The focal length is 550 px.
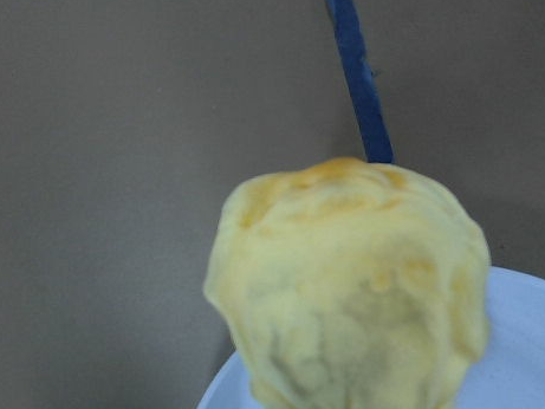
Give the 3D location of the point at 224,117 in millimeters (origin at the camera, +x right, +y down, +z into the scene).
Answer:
(-19, -34, 218)

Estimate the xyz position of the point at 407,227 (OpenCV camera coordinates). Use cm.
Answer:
(3.0, 0.5, 12.1)

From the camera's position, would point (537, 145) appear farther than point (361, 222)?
Yes

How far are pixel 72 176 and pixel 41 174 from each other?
0.01 metres

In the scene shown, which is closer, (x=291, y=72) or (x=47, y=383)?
(x=291, y=72)

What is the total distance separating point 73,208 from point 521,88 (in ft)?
0.60

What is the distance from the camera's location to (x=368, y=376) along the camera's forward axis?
0.12 m

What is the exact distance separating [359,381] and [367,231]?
0.03m

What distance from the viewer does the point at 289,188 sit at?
135 mm

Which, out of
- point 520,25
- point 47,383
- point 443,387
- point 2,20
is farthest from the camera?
point 47,383

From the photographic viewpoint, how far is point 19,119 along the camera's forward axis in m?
0.23

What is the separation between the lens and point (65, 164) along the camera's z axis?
0.23 metres

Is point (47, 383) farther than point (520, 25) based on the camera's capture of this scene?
Yes

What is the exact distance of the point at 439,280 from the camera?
122 mm

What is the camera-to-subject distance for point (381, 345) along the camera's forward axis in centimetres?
11.9

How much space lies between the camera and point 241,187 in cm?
15.1

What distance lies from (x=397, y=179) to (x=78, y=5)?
0.15 meters

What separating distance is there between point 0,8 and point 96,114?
0.05 m

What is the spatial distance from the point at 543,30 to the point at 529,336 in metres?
0.12

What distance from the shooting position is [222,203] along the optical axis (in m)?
0.22

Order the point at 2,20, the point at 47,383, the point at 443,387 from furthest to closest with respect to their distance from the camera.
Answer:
the point at 47,383, the point at 2,20, the point at 443,387

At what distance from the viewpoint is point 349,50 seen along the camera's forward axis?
0.21 meters

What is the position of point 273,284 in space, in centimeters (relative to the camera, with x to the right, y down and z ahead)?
(0.0, 1.9, 12.8)
